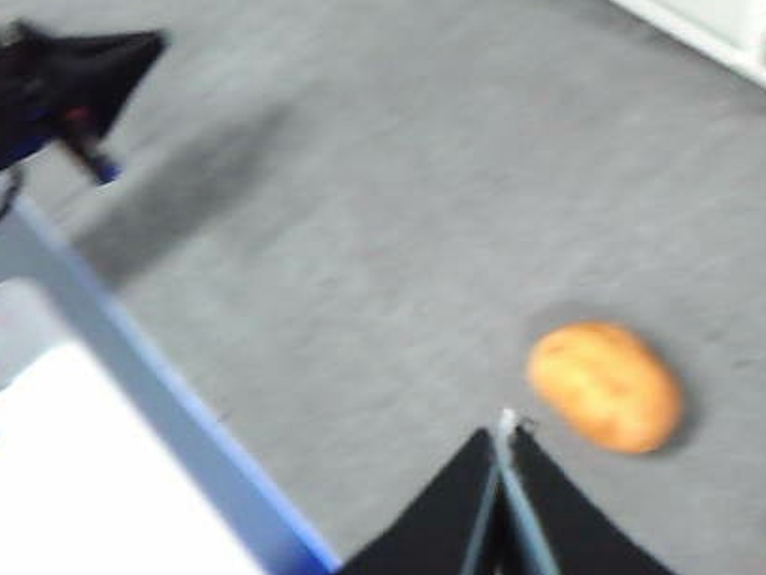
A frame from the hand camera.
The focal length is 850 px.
- Left or right: in which direction does the potato need to move to be horizontally centred, with the camera kept still? Answer in JSON.
- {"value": "left"}
- From what you can see, is the potato too wide to fit between fingers opened to 160mm? Answer in JSON.
- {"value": false}
